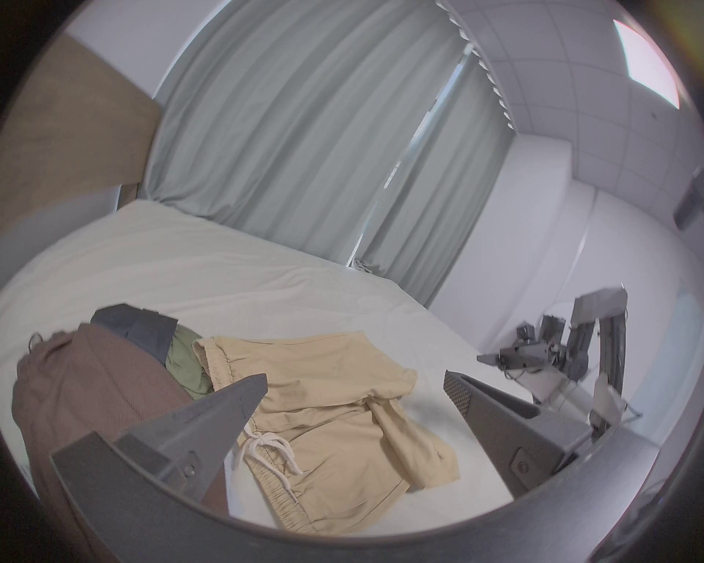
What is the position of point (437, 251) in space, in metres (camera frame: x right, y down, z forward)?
(0.890, -0.322, 1.871)

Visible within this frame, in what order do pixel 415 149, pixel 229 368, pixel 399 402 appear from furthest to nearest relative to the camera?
1. pixel 415 149
2. pixel 399 402
3. pixel 229 368

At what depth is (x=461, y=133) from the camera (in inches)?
50.42

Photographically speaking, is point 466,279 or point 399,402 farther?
point 466,279

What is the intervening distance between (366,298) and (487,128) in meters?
2.216

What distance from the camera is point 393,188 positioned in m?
1.318

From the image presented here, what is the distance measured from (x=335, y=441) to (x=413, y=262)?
5.933ft

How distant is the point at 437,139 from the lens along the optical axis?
3.979 feet

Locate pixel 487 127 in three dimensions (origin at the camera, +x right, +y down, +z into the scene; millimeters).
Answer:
(1431, -1625, 1372)

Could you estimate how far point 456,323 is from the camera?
2.047 m

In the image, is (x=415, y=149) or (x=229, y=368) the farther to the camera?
(x=415, y=149)

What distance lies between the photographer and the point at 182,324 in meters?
0.281

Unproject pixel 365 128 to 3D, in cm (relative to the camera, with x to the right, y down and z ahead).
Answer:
(8.3, -97.3, 100.1)

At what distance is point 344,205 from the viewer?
1229 mm

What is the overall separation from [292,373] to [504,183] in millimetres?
2800

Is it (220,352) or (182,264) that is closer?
(220,352)

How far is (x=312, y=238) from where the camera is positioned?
125.6 centimetres

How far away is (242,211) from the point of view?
0.971 m

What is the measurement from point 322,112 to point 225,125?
52.8 cm

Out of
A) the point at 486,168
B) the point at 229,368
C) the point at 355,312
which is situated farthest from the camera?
the point at 486,168

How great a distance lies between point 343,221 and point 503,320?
2.033 m

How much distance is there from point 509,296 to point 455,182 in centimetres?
135.9

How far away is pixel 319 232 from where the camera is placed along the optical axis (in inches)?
49.44
